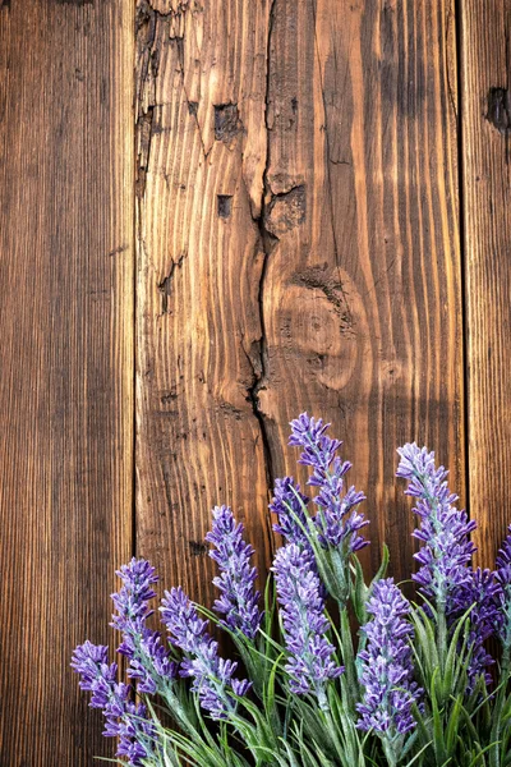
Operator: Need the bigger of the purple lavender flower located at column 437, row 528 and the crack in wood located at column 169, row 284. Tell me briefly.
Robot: That's the purple lavender flower.
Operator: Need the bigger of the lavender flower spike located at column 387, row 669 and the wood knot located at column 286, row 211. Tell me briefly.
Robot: That's the lavender flower spike.
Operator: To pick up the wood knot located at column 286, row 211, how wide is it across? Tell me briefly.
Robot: Approximately 0.7 in.
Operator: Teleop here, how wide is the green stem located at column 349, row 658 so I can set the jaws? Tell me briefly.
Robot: roughly 0.2 in
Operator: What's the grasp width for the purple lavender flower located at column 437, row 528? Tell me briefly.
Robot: Just about 1.1 in.
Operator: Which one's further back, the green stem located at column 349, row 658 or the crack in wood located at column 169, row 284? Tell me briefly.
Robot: The crack in wood, by depth.
